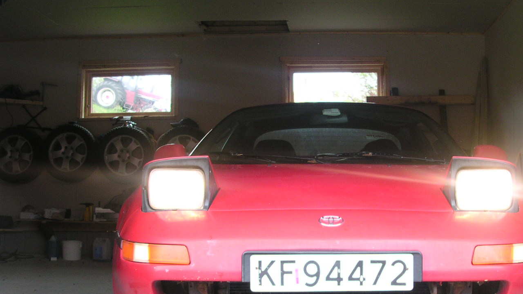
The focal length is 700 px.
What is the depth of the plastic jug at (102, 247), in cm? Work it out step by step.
Endpoints: (102, 237), (102, 261)
Physical size ≈ 28.2 cm
Size in the image = 261 − 237 = 24 px
Distance from the camera = focal length × physical size ÷ size in the image = 700 × 28.2 ÷ 24 = 822.5 cm
